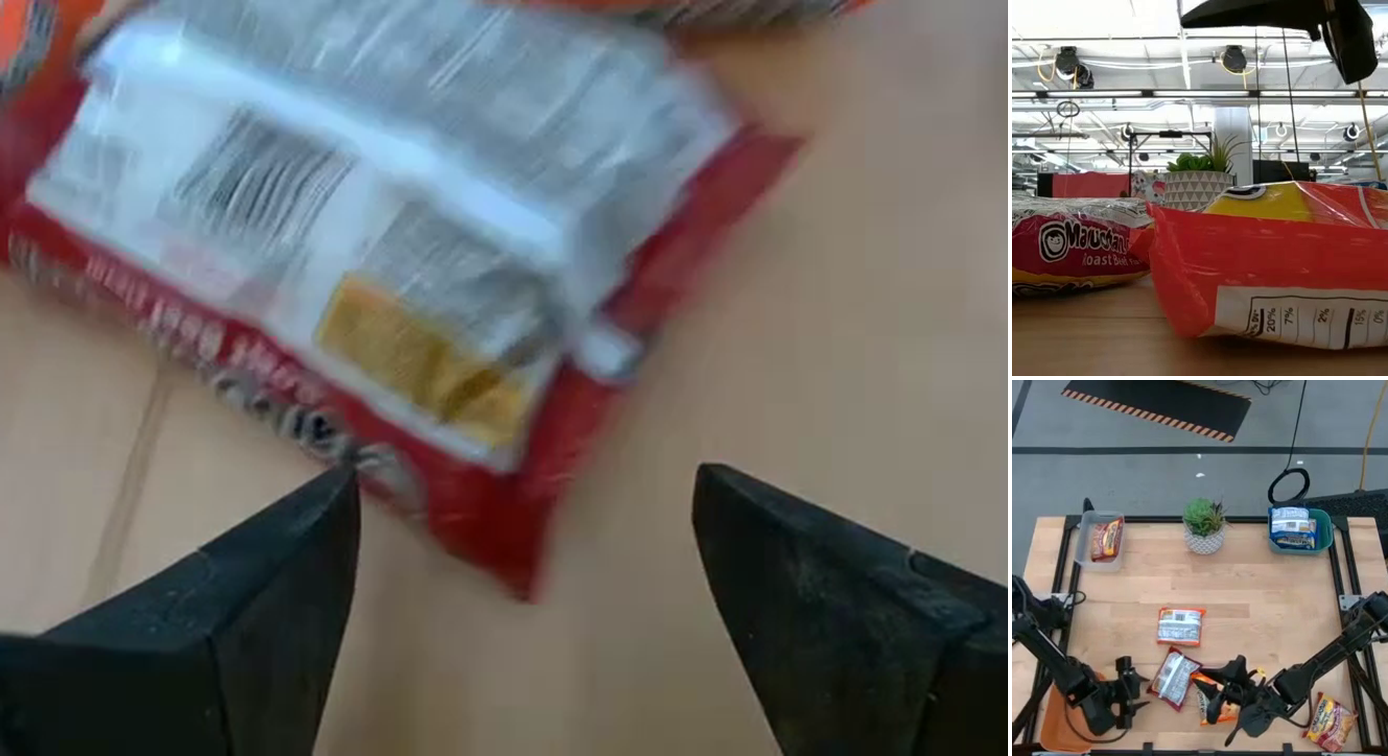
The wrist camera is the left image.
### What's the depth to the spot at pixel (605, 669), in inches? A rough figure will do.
about 5 inches

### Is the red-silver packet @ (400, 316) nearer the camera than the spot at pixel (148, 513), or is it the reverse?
the red-silver packet @ (400, 316)

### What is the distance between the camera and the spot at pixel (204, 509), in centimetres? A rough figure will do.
about 14 centimetres

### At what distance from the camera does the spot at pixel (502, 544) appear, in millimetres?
about 129 millimetres

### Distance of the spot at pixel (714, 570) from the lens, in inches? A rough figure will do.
about 4 inches

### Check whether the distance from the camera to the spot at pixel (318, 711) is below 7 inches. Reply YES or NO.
YES

